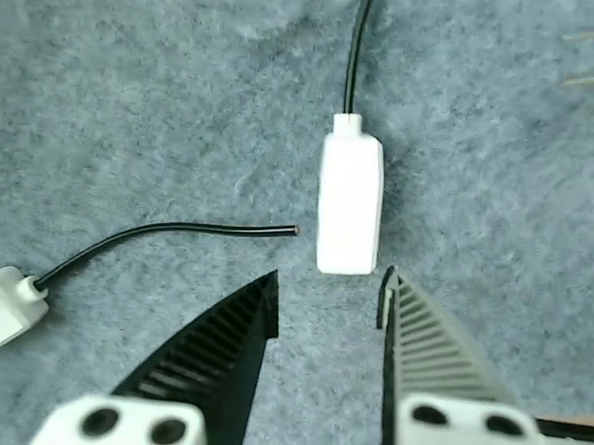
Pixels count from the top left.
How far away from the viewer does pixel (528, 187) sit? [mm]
159 millimetres.

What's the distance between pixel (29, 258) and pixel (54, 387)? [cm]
Best guess: 7.9 centimetres.

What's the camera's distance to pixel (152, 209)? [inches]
I'd say 6.8 inches.

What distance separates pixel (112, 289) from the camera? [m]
It's about 0.191 metres away.

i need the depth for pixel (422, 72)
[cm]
Roughly 14.2 centimetres from the viewpoint.

